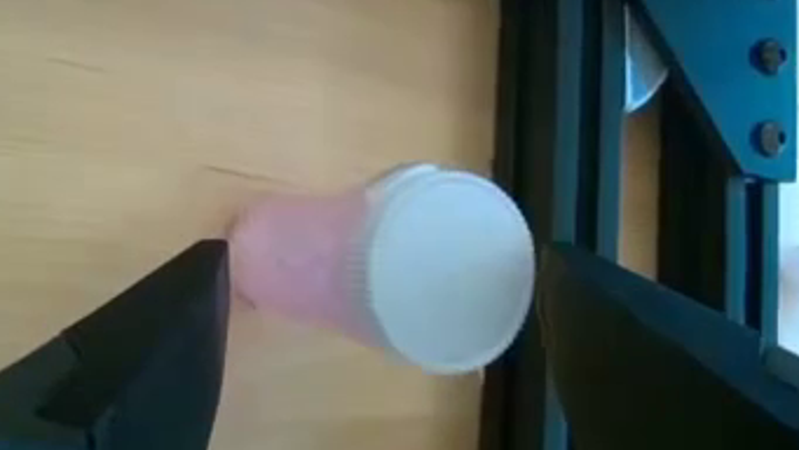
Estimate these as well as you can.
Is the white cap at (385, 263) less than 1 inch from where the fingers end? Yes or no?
yes
